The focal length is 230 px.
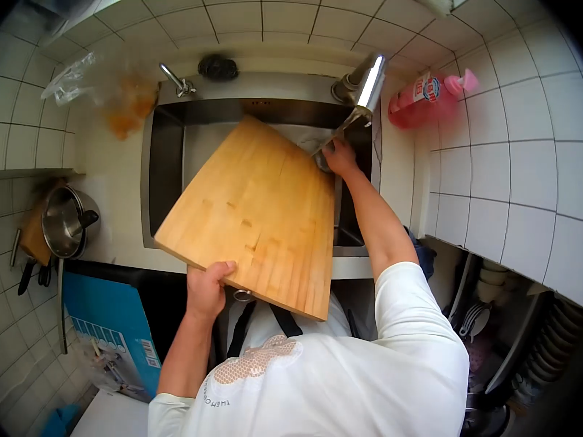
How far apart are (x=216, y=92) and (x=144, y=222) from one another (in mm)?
371

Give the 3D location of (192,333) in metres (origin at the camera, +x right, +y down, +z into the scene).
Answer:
(-0.144, 0.168, 0.274)

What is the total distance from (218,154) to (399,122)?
0.434 m

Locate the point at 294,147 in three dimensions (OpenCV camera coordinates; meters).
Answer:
(0.011, -0.200, 0.614)

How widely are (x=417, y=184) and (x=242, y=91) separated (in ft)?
1.595

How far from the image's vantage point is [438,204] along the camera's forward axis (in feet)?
1.438

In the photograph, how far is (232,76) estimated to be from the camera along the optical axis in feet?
1.403

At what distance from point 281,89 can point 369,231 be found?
1.229 feet

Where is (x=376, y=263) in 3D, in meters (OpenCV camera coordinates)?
(0.145, 0.075, 0.357)

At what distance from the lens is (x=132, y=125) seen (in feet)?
1.369

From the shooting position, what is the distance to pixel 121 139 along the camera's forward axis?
0.429 metres

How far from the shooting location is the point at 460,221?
0.384 m

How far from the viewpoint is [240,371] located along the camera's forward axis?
0.838ft

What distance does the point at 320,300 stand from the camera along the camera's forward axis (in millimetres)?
387

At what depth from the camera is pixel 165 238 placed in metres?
0.274

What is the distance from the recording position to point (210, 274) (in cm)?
28.3
